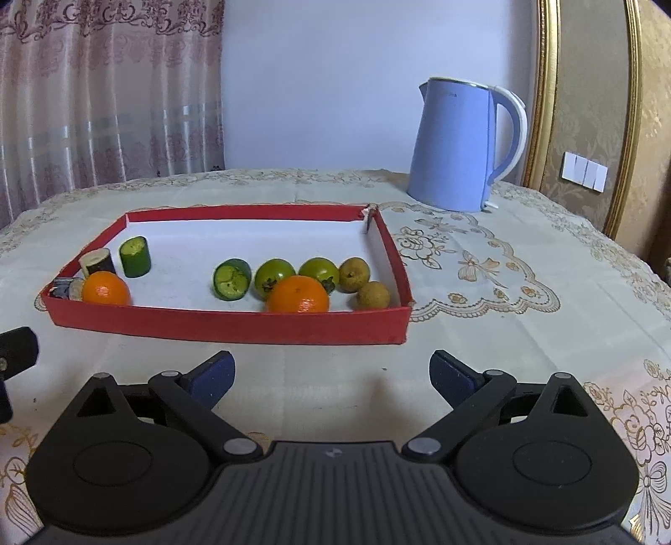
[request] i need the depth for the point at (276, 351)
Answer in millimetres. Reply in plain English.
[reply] The estimated depth of the point at (276, 351) from the camera is 210 mm.
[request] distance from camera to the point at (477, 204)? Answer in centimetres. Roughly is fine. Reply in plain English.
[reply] Seen from the camera, the point at (477, 204) lies at a depth of 50 cm.
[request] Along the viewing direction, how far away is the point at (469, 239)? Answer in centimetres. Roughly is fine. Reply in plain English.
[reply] The distance between the lens and the point at (469, 239) is 39 cm.
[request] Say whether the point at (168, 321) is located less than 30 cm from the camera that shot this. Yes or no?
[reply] Yes
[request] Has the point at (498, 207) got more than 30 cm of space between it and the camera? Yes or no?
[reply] Yes
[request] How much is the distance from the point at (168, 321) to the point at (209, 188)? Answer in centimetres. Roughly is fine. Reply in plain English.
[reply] Taking depth into account, the point at (168, 321) and the point at (209, 188) are 40 cm apart.
